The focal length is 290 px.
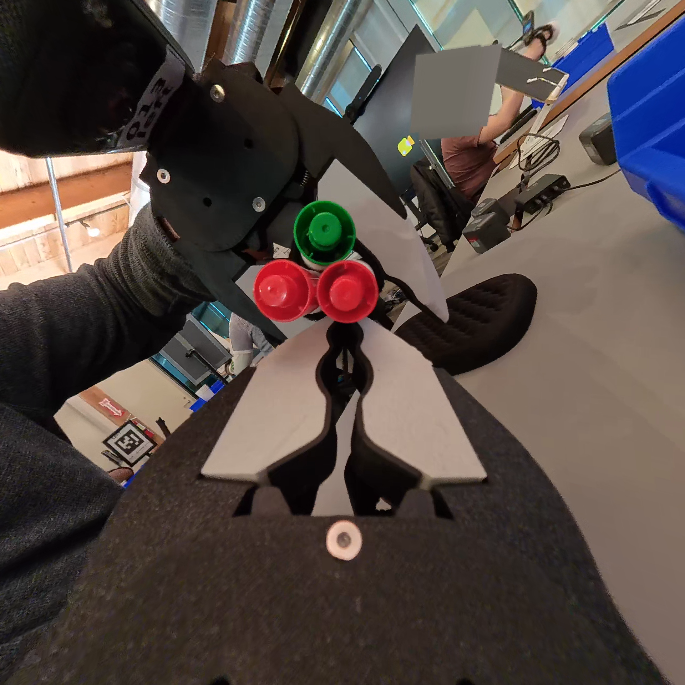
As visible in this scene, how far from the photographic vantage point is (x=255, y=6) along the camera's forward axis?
2.399 m

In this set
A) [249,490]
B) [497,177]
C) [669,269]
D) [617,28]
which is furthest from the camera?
[617,28]

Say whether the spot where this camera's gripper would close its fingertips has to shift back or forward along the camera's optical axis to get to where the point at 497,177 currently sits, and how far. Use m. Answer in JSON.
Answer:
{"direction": "forward", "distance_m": 0.973}

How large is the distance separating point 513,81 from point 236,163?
3.931 feet

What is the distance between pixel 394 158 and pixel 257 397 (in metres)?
3.824

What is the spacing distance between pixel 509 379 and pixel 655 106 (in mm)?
198

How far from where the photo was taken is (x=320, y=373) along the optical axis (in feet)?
0.306

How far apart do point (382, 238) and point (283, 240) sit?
51mm

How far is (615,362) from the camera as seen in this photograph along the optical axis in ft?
0.506

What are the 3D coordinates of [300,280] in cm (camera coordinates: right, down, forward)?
(-1.3, -1.9, 8.6)

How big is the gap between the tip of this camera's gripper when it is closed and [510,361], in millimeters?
144

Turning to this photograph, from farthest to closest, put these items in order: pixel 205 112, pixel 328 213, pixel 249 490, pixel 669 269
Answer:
pixel 669 269, pixel 205 112, pixel 328 213, pixel 249 490

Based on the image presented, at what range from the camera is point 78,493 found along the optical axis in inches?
10.70

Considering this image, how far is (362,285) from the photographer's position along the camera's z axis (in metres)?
0.083

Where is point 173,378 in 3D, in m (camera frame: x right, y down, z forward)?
(-2.743, 0.588, 4.666)

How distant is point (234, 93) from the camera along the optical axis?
0.116m

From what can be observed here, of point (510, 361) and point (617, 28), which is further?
point (617, 28)

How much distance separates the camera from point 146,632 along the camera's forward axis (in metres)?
0.039

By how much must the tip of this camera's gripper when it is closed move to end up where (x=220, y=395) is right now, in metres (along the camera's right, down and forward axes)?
(-0.035, 0.026, -0.061)

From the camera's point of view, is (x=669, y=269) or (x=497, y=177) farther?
(x=497, y=177)

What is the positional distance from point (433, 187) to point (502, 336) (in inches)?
78.18

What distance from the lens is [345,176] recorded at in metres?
0.127

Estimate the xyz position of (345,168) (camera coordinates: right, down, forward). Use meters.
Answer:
(0.001, -0.076, 0.126)

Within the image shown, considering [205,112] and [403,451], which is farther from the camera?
[205,112]

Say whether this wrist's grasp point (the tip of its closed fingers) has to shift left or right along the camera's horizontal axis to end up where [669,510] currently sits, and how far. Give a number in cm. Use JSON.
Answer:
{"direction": "right", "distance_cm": 11.2}

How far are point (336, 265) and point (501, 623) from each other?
3.16 inches

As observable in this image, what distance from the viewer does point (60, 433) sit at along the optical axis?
1.052 ft
